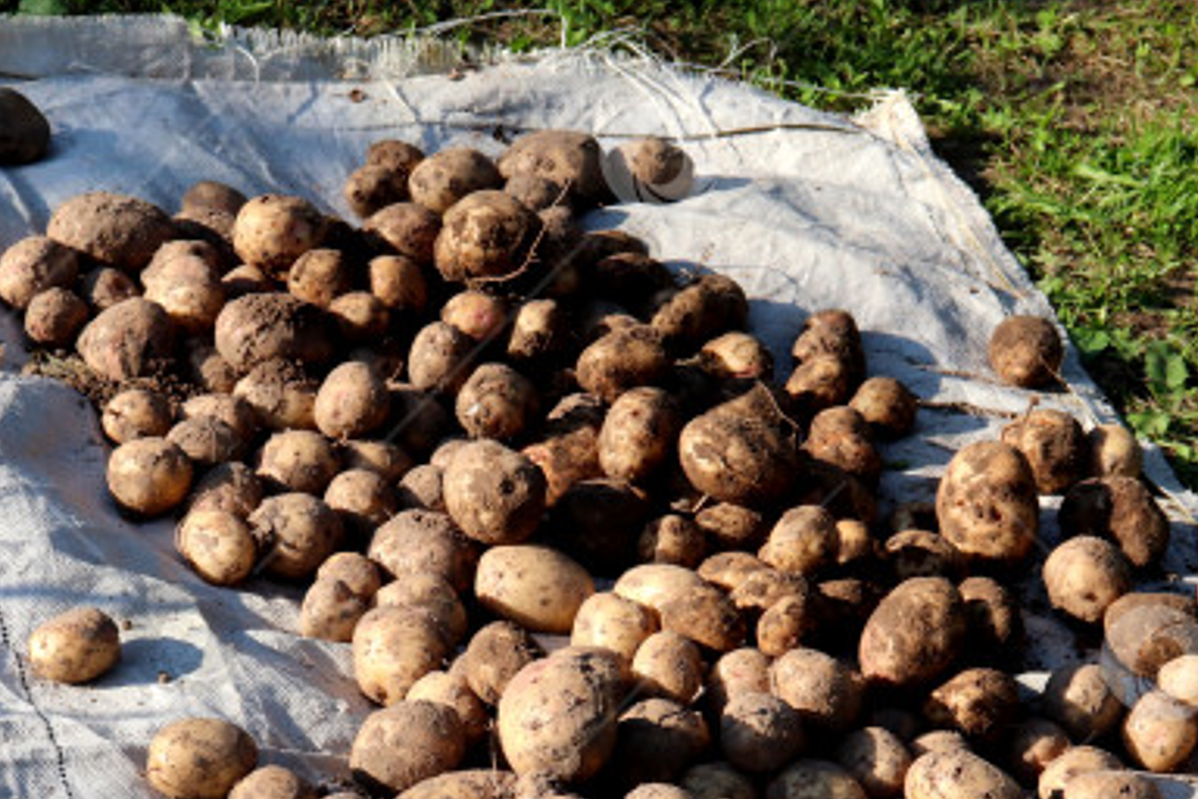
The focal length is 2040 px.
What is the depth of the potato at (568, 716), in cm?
383.2
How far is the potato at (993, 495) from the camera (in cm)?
456.2
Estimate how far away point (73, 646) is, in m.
4.109
